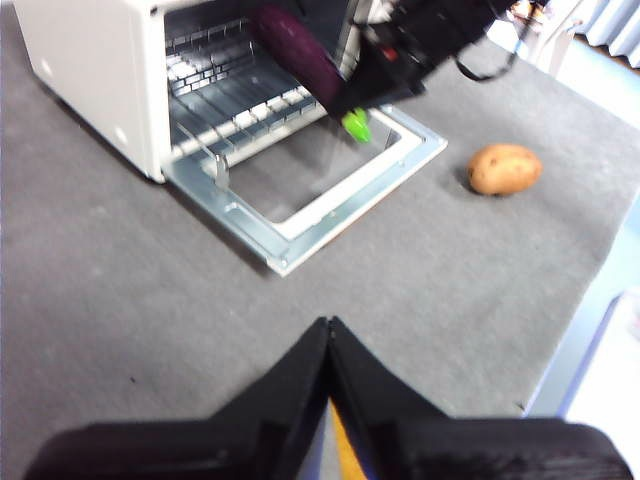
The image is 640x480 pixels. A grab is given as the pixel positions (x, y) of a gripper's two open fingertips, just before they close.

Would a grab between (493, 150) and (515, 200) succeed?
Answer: Yes

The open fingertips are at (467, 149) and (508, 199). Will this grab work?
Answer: Yes

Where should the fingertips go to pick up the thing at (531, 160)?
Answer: [[471, 152], [532, 192]]

